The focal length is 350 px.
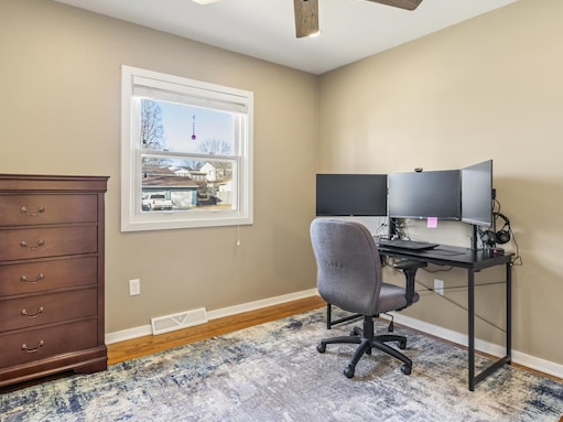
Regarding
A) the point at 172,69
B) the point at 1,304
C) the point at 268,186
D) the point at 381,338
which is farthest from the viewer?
the point at 268,186

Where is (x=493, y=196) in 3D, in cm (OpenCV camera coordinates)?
(139, -10, 224)

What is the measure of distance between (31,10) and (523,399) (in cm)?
403

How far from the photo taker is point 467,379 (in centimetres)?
220

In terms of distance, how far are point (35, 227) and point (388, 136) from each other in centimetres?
289

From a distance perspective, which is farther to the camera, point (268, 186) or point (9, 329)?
point (268, 186)

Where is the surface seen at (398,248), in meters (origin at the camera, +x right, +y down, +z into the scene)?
(0.89, 0.28, 2.64)

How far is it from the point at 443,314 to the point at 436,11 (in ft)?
7.92

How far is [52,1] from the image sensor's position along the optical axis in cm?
253

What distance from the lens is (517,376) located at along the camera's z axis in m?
2.25

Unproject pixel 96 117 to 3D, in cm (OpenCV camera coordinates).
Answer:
(-143, -73, 272)

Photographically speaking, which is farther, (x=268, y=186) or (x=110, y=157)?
(x=268, y=186)

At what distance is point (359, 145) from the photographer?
11.8ft

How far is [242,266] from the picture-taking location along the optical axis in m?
3.54

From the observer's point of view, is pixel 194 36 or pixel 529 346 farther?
pixel 194 36

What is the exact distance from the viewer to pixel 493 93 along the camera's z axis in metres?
2.53

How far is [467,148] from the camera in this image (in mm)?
2707

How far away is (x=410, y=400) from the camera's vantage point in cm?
201

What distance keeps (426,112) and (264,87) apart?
164 cm

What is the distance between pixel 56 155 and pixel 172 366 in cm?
172

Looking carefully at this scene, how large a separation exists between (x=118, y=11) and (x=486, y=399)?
363 centimetres

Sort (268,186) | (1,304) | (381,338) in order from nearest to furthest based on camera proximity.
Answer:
(1,304) → (381,338) → (268,186)

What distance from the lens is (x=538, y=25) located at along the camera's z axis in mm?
2283
